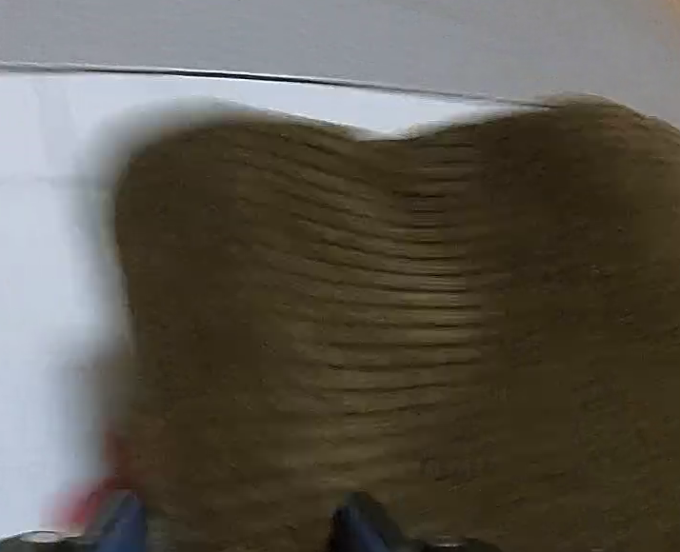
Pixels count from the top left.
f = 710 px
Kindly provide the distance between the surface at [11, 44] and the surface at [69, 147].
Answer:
9.4 centimetres
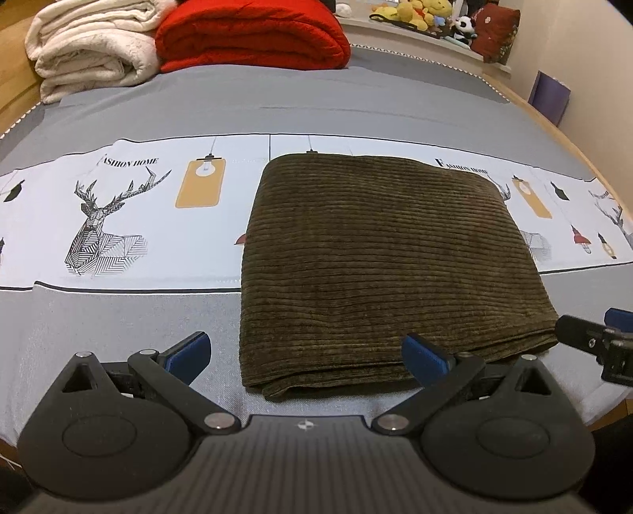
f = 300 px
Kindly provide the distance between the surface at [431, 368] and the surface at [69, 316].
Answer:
33.1 centimetres
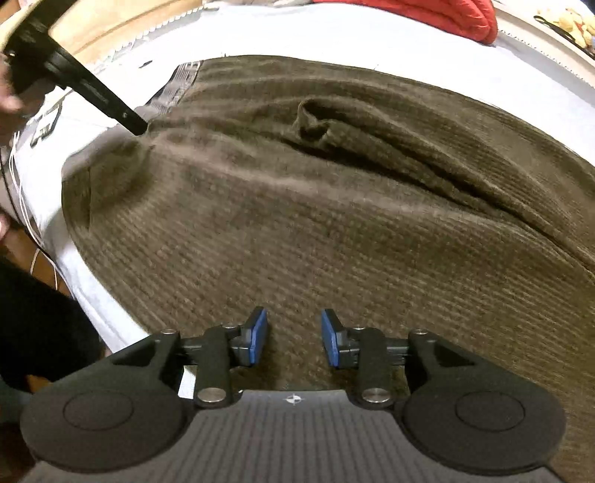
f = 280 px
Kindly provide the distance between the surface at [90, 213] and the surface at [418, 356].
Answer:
31.5 centimetres
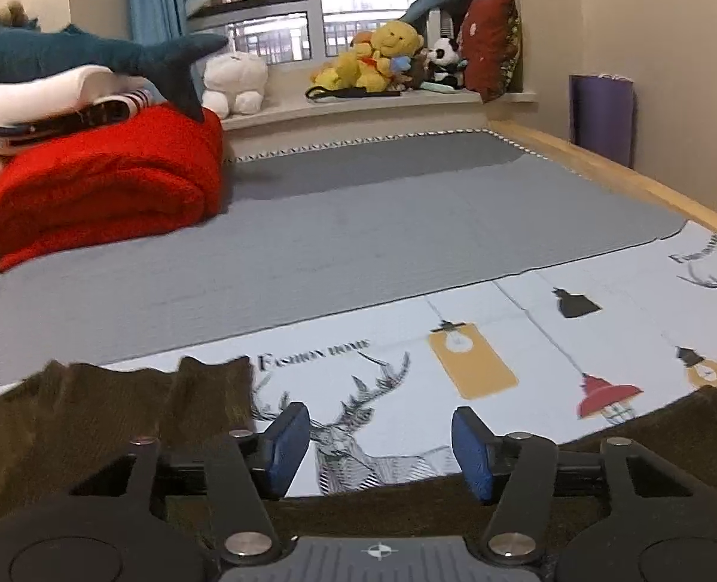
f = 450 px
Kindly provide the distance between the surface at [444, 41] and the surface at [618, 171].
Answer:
84.6 centimetres
